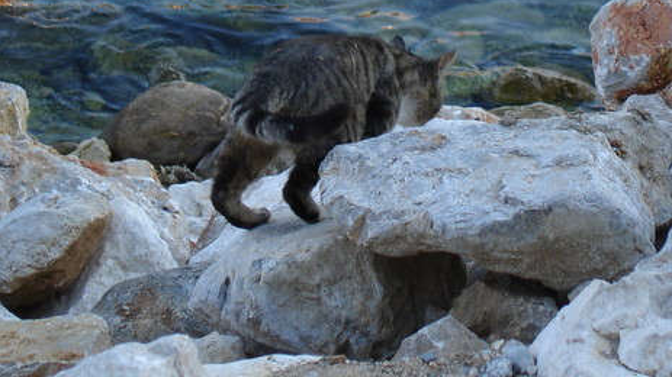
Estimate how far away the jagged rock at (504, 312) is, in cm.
468.0
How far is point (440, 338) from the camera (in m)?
4.266
